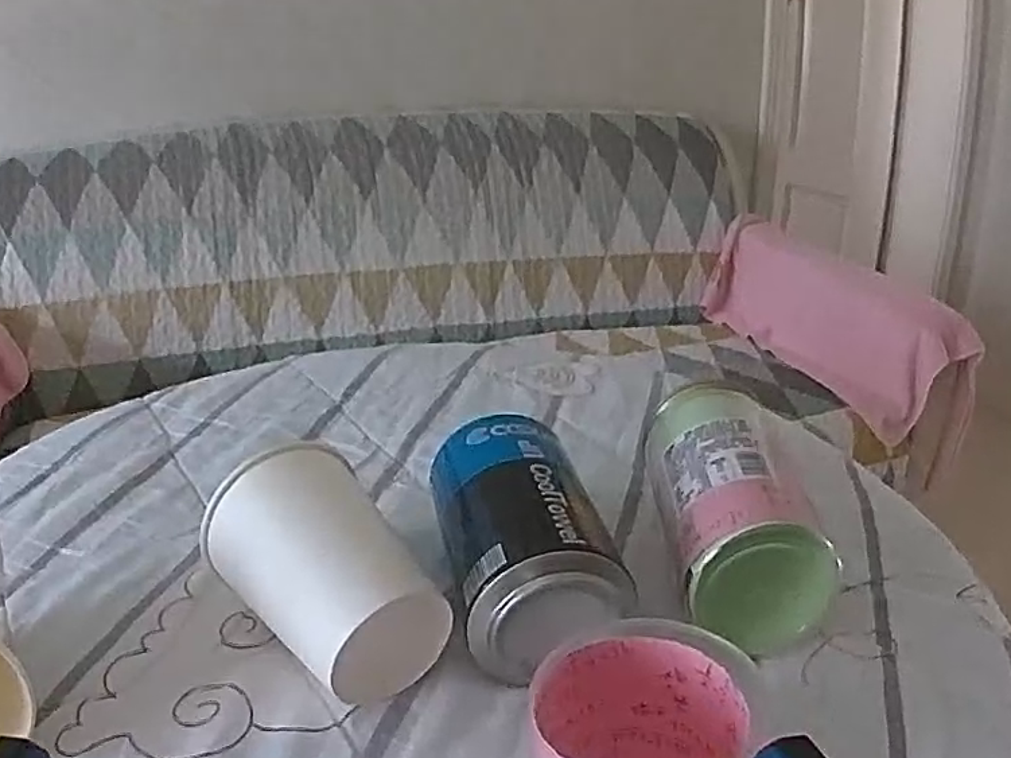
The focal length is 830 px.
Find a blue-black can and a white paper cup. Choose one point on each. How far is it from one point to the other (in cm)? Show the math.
Blue-black can: pixel (539, 574), depth ≈ 27.6 cm
White paper cup: pixel (292, 532), depth ≈ 29.3 cm
Gap across the image ≈ 8.6 cm
Depth gap = 29.3 − 27.6 = 1.7 cm
Distance = √(gap across the image² + depth gap²) = √(8.6² + 1.7²) = 8.8 cm
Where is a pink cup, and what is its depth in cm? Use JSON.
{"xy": [636, 726], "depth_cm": 20.7}
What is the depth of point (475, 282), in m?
1.450
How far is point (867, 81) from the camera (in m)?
2.117
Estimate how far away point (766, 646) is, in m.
0.304
